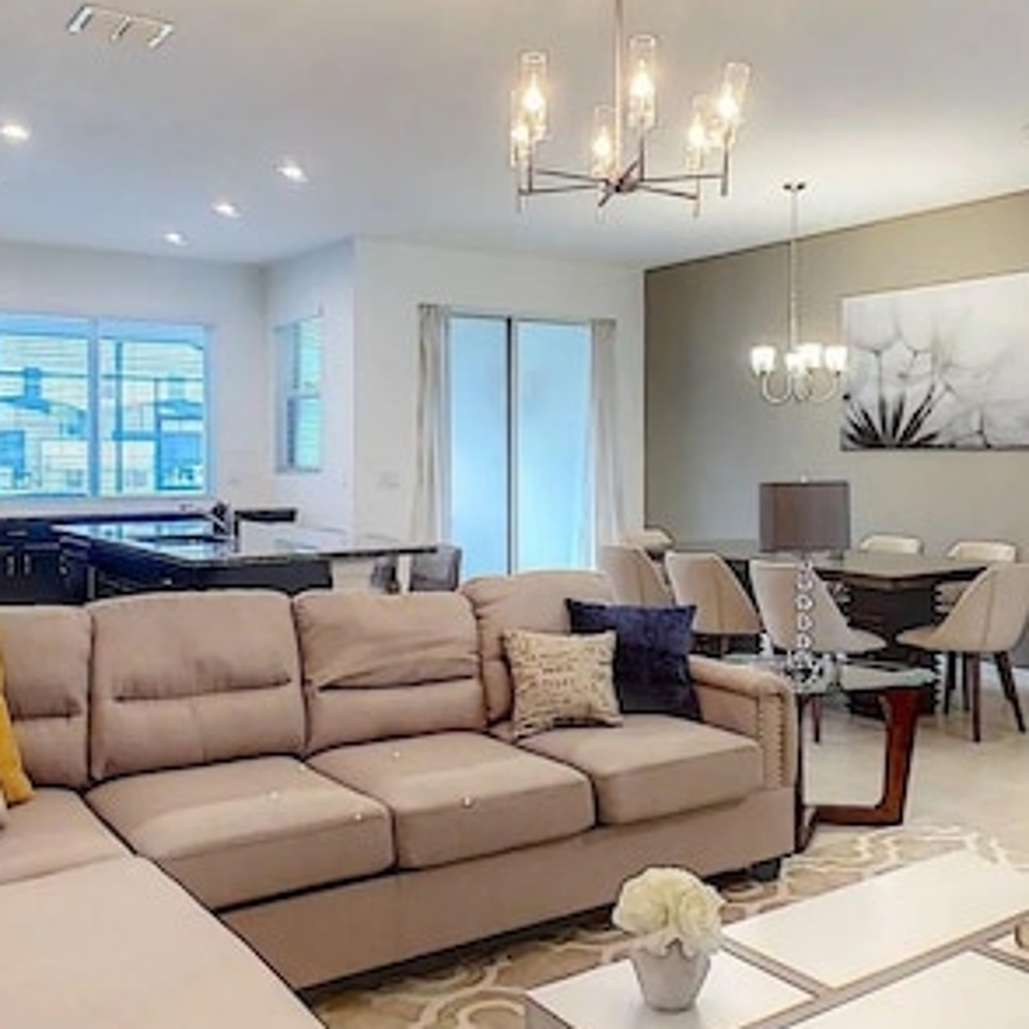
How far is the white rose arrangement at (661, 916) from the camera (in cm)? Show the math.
Edges: (611, 914), (722, 914)
Actual size ≈ 18.0 cm
Apparent size = 722 - 611 = 111 px
Focal length ≈ 1180 px
Distance from the camera = focal length · actual size / apparent size = 1180 · 18.0 / 111 = 191.4 cm
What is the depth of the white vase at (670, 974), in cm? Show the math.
Edges: (629, 960), (712, 960)
Actual size ≈ 13.8 cm
Apparent size = 712 - 629 = 83 px
Distance from the camera = focal length · actual size / apparent size = 1180 · 13.8 / 83 = 196.2 cm
